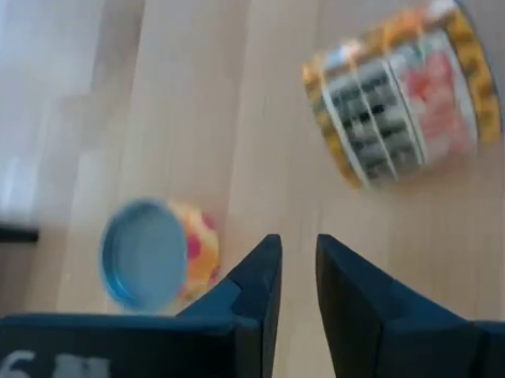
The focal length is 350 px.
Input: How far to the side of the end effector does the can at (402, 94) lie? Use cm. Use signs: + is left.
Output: -3.7
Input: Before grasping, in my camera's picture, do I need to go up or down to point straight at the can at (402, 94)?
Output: up
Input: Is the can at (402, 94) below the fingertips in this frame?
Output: no
